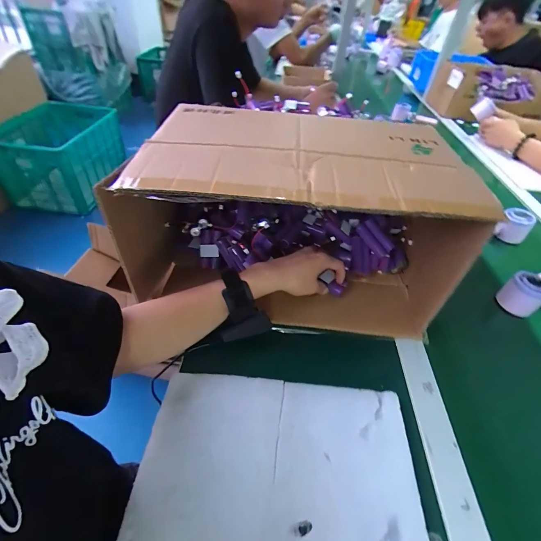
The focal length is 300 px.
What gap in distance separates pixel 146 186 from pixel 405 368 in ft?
1.301

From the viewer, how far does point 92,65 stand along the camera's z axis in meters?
2.177

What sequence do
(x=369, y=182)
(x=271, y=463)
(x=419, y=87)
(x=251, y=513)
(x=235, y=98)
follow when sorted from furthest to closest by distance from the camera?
(x=419, y=87)
(x=235, y=98)
(x=369, y=182)
(x=271, y=463)
(x=251, y=513)

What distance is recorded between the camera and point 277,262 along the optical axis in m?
0.419

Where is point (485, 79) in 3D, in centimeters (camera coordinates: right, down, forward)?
(94.3, -84.1, 132.3)

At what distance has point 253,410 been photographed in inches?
13.79

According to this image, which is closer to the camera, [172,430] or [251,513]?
[251,513]

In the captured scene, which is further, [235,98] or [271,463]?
[235,98]

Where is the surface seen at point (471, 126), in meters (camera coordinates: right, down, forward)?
(0.791, -0.568, 1.186)

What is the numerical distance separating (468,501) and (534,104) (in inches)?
59.20

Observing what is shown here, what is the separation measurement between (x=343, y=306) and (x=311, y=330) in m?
0.068

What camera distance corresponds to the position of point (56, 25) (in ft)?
6.464

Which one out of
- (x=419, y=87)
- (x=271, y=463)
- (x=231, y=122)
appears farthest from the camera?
(x=419, y=87)

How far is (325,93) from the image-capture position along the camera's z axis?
34.59 inches

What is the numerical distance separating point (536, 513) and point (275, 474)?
394mm

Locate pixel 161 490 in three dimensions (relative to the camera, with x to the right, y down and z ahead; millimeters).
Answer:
(-106, 214, 293)

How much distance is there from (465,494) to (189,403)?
31.3 centimetres

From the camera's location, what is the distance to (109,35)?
2.150m

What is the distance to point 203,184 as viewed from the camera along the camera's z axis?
1.036ft

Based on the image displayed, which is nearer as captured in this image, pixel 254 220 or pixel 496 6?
pixel 254 220

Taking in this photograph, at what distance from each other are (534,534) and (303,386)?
1.227ft

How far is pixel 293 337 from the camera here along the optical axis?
0.437 m

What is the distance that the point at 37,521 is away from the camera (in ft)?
0.682
